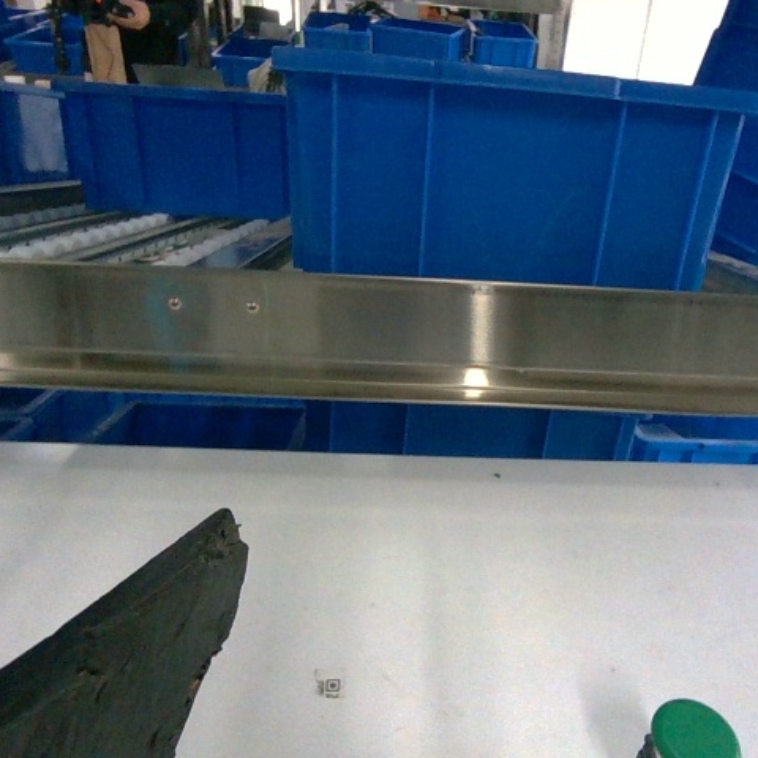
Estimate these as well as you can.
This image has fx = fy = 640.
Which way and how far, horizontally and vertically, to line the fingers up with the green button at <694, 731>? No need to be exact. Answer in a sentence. Adjust 10 centimetres to the right and 20 centimetres down.
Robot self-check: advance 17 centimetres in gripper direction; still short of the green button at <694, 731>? no
